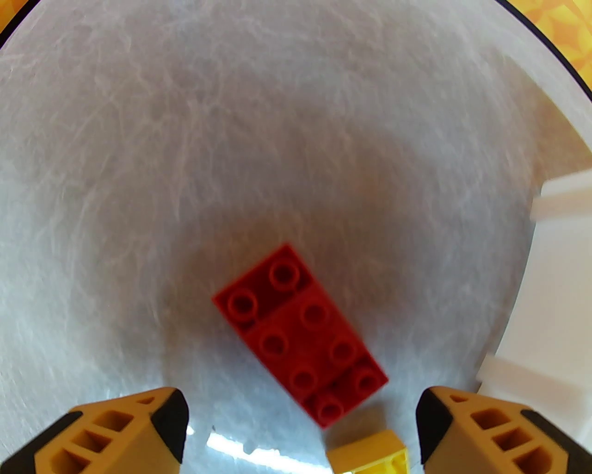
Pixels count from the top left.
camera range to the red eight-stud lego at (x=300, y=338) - 0.099 m
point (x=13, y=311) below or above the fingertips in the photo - above
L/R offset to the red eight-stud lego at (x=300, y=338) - 0.008 m right
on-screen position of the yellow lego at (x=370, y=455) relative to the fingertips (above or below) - below
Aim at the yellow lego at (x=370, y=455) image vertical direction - down
